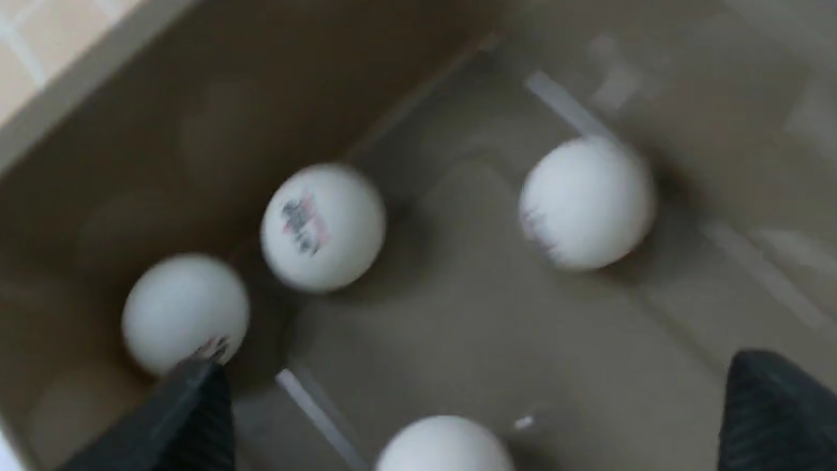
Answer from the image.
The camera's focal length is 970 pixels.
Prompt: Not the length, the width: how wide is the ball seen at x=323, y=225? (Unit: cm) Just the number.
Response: 4.5

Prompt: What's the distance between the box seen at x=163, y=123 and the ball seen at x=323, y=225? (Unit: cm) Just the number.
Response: 6.1

